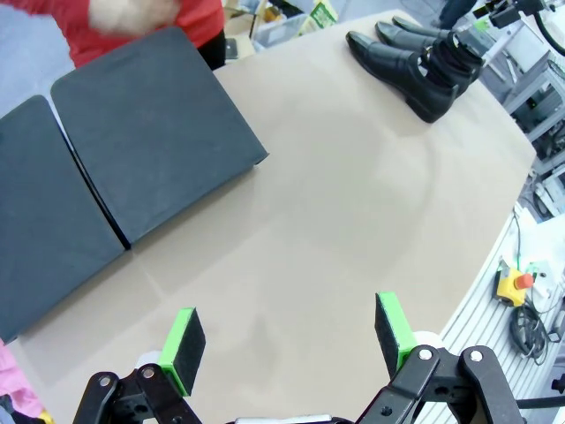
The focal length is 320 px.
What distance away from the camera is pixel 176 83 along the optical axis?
38.5cm

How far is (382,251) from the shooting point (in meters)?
0.487

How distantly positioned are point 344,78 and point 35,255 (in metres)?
0.611

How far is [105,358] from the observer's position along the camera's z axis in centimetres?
34.1

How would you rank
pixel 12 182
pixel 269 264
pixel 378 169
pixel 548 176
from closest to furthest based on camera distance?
pixel 12 182 → pixel 269 264 → pixel 378 169 → pixel 548 176

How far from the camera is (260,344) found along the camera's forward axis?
1.303ft

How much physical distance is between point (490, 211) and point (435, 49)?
0.375 meters

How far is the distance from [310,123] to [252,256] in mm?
255

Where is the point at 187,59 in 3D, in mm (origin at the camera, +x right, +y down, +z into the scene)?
(-135, -219, 395)

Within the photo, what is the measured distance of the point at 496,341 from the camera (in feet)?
2.090

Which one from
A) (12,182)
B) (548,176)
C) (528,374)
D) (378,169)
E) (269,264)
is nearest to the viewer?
(12,182)

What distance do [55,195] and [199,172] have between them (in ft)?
0.605

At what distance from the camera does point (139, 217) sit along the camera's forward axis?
0.350 meters

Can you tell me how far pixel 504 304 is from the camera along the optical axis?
26.55 inches

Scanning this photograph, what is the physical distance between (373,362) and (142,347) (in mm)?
321

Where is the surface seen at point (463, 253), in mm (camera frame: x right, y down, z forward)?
(330, 67, 525)

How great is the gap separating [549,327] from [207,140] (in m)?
1.034

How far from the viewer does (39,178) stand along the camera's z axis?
0.305 m

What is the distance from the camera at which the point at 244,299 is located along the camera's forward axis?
41.3 cm

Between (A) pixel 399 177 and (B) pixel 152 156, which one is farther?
(A) pixel 399 177

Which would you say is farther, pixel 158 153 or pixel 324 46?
pixel 324 46

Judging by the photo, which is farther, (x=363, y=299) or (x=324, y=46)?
(x=324, y=46)

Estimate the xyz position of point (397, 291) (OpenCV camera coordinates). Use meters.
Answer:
(0.175, 0.114, 0.469)
